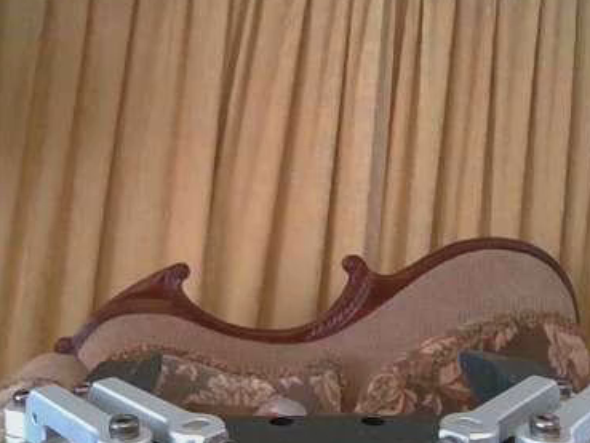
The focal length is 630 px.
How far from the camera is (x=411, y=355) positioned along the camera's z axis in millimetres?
1873

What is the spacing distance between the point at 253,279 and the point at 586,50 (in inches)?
70.33

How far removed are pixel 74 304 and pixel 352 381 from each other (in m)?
1.178

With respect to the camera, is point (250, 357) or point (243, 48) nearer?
point (250, 357)

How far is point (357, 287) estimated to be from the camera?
206.5cm

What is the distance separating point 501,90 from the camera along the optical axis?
275.3 cm

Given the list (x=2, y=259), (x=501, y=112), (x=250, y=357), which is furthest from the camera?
(x=501, y=112)

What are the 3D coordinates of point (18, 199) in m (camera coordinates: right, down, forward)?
(-1.062, -0.086, 2.389)

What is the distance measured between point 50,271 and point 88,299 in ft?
0.607

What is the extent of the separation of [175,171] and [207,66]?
438 millimetres

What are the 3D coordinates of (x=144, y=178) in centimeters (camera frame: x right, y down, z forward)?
(-59.6, -17.1, 248.2)

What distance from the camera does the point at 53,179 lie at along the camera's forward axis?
2.409m

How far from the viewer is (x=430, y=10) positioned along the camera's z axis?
2676 millimetres

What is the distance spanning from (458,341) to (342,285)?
29.12 inches

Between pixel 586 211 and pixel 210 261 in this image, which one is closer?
pixel 210 261

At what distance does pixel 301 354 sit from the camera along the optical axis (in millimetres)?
1944

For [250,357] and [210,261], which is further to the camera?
[210,261]

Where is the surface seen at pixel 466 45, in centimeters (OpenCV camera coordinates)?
(73.6, -75.9, 272.2)

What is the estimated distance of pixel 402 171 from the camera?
2670mm

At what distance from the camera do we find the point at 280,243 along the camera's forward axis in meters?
2.572

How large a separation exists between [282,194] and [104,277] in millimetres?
777

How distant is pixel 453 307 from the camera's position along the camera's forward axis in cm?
203.8

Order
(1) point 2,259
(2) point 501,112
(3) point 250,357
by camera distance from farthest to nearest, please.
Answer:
(2) point 501,112
(1) point 2,259
(3) point 250,357
